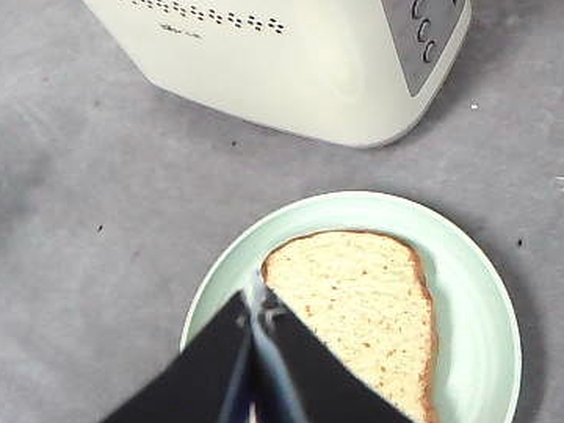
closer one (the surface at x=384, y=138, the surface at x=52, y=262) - the surface at x=384, y=138
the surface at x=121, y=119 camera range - 59.1 centimeters
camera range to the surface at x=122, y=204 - 55.0 centimeters
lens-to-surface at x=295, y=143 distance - 52.1 centimeters
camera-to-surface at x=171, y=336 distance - 48.5 centimeters
